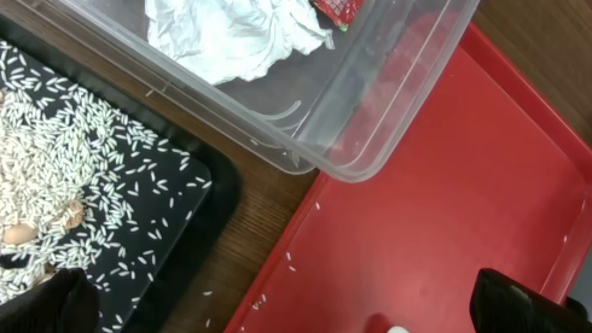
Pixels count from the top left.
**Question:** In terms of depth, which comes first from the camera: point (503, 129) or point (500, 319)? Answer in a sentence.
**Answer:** Between point (503, 129) and point (500, 319), the one more in the foreground is point (500, 319).

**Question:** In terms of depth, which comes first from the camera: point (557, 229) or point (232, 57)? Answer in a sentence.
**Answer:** Between point (557, 229) and point (232, 57), the one more in the foreground is point (232, 57).

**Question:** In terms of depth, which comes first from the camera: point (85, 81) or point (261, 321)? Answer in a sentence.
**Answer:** Between point (85, 81) and point (261, 321), the one more in the foreground is point (85, 81).

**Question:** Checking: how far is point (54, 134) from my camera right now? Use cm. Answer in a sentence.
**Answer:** The estimated depth of point (54, 134) from the camera is 22.6 centimetres.

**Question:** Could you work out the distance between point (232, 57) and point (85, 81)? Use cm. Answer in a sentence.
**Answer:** The direct distance between point (232, 57) and point (85, 81) works out to 9.0 centimetres.

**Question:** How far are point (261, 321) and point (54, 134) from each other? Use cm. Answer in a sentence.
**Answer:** Measured point to point, point (261, 321) and point (54, 134) are 18.9 centimetres apart.

